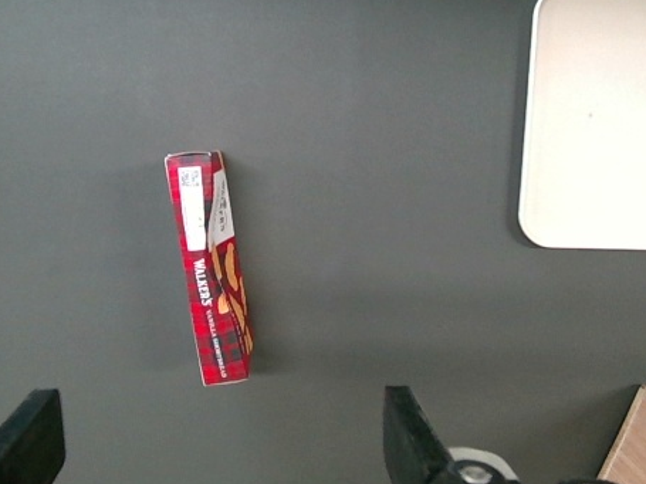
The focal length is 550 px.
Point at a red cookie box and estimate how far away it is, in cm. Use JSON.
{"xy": [210, 270], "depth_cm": 52.1}
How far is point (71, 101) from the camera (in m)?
0.576
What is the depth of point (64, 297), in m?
0.602
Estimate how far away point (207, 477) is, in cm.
62.1
